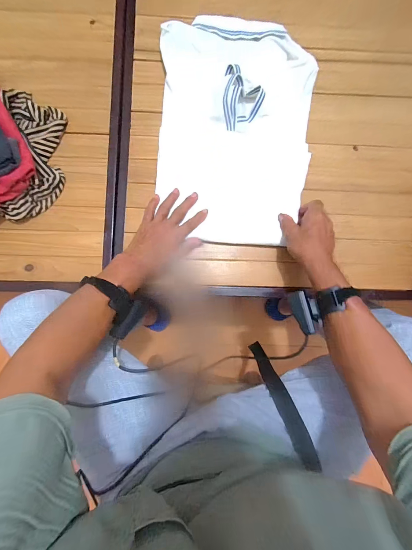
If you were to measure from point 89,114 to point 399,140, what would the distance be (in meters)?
0.632

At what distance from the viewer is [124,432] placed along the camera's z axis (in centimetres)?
41.2

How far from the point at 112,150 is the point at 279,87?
0.358m

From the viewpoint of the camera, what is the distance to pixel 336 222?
0.565m

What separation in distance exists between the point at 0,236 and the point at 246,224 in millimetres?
475

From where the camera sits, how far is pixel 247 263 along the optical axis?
20.10 inches

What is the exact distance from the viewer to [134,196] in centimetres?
50.8

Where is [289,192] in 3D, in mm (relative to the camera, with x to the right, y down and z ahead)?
(164, -162, 499)

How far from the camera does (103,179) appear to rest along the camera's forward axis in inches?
19.93

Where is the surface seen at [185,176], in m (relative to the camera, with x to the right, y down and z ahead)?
(-0.040, -0.194, 0.501)

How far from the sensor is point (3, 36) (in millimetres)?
541

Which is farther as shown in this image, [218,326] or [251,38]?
[218,326]

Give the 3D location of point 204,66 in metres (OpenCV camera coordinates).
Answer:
(-0.003, -0.419, 0.510)

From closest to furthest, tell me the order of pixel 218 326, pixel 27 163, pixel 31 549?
pixel 31 549
pixel 27 163
pixel 218 326

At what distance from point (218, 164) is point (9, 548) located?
54.9 cm

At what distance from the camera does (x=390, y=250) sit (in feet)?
1.720

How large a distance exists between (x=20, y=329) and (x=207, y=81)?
1.860ft

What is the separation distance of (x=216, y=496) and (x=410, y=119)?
0.718 m

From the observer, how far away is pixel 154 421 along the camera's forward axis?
16.79 inches

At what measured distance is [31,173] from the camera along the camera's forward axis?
45.4 centimetres

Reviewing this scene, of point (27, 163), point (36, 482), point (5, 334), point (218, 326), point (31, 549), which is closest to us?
point (31, 549)

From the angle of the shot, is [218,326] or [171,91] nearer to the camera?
[171,91]
